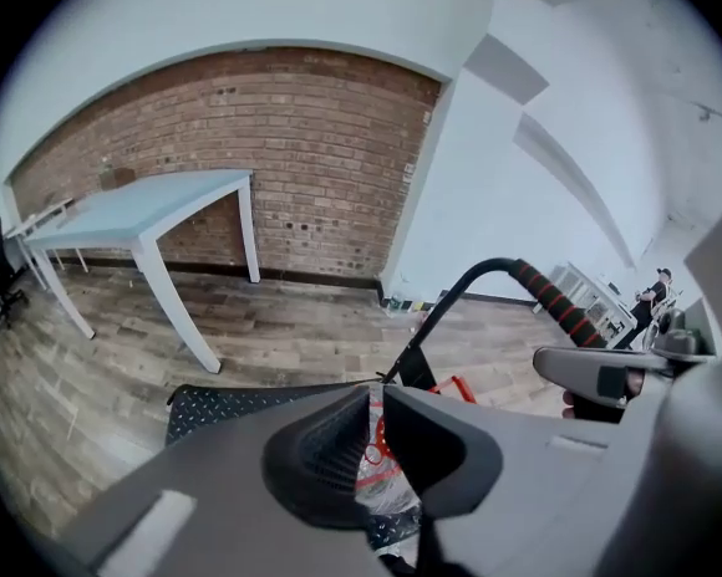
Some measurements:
Q: Locate the brick wall and estimate the distance from the camera (cm). (Use NOT_FOUND if it's out of view.)
A: (x=288, y=139), 81.4 centimeters
Q: Estimate depth: the spot at (x=512, y=182). Answer in cm.
A: 97.1 centimeters
